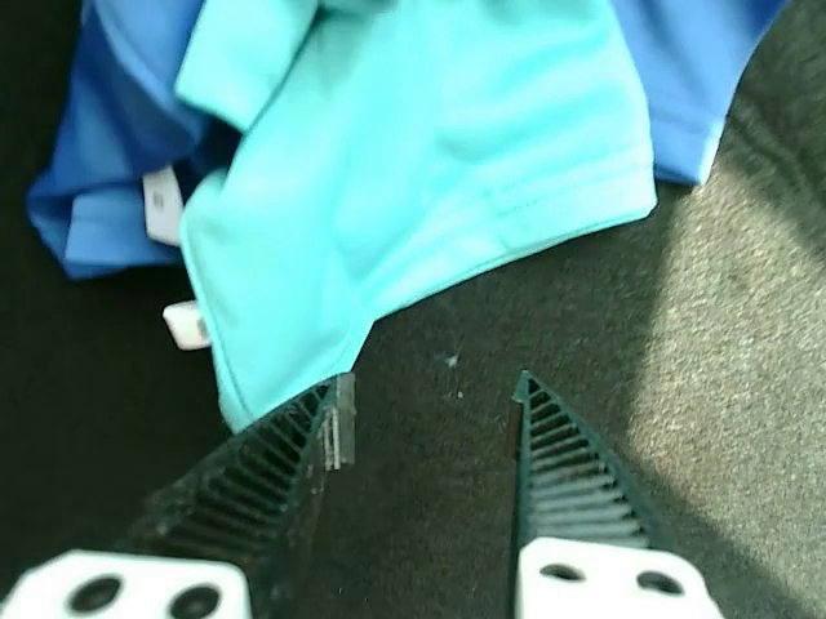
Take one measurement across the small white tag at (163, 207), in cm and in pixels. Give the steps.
True size ≈ 1.9 cm
Opposite edges: (161, 171), (166, 243)
Size in pixels = sqrt((166 - 161)^2 + (243 - 171)^2) = 72 px
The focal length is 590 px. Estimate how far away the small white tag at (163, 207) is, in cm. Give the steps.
Distance from the camera = focal length * true size / size in pixels = 590 * 1.9 / 72 = 15.6 cm
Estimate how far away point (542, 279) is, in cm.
18.5
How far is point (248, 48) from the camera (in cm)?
13.0
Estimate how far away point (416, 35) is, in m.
0.144
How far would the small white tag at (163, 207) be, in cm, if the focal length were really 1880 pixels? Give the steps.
Distance from the camera = focal length * true size / size in pixels = 1880 * 1.9 / 72 = 49.6 cm
